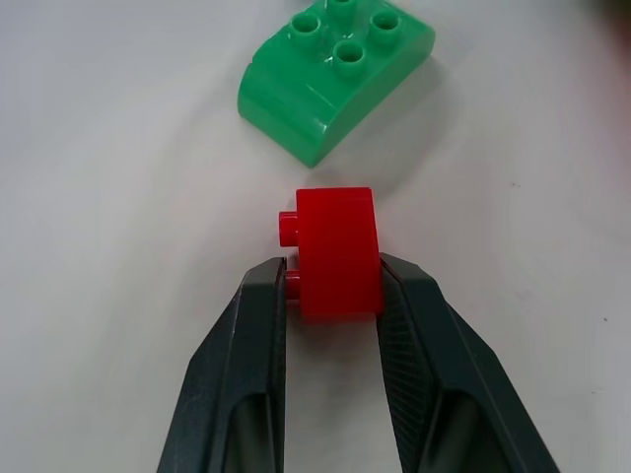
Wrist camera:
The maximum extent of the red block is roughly 3.1 cm.
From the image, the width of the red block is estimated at 1.8 cm.
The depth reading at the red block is 8.7 cm.
